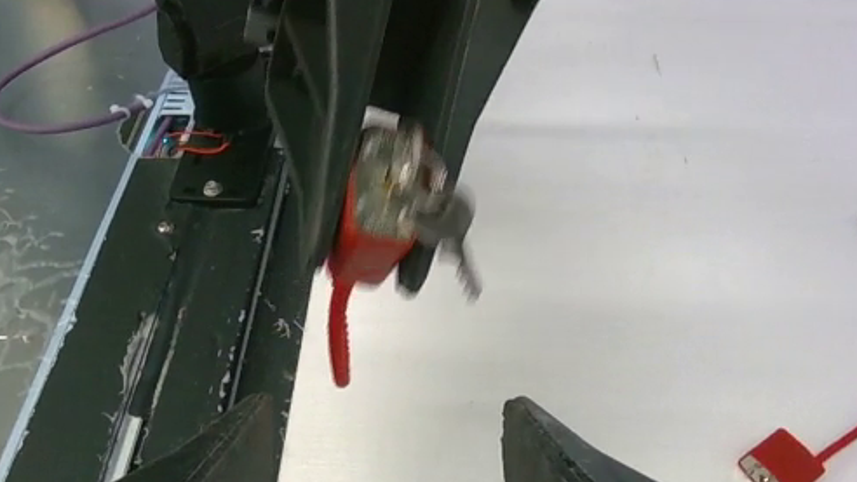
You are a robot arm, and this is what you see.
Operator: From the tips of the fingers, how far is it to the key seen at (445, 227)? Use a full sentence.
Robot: From the fingertips, the distance to the key seen at (445, 227) comes to 49 mm.
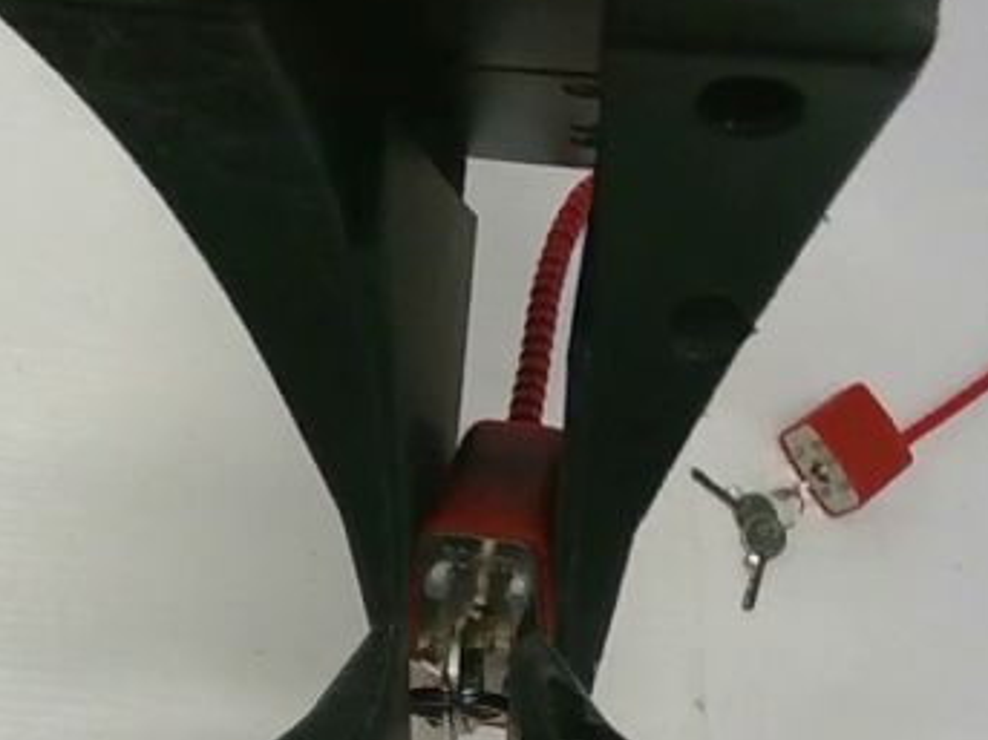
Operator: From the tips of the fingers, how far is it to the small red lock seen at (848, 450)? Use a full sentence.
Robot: From the fingertips, the distance to the small red lock seen at (848, 450) comes to 248 mm.
